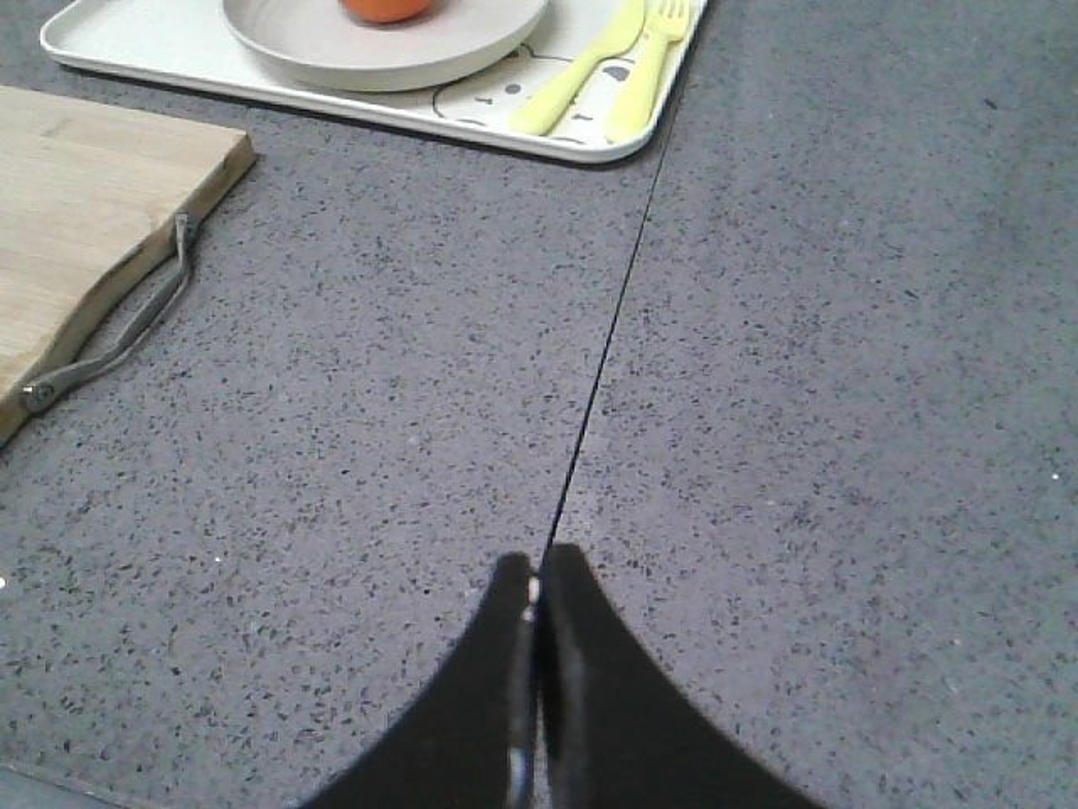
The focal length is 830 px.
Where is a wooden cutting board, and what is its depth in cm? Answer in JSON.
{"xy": [98, 177], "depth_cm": 40.5}
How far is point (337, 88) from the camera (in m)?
0.474
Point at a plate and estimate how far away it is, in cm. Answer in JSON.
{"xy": [309, 41], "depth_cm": 51.2}
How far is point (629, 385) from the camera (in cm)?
33.9
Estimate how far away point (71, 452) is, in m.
0.321
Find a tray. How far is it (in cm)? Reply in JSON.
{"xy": [159, 41], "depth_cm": 51.2}
